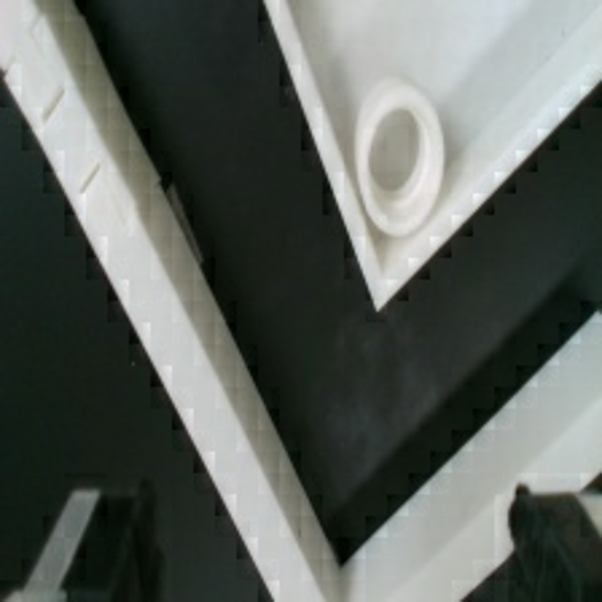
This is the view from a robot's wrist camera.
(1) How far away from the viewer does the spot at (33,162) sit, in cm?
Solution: About 18.9 cm.
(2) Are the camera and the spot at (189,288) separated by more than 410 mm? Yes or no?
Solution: no
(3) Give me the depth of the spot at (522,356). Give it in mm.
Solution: 206 mm or so.
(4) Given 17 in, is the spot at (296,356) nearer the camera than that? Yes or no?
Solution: yes
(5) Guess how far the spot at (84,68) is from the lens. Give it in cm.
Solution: Close to 16.9 cm.
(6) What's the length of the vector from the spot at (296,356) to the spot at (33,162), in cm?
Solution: My estimate is 12.8 cm.
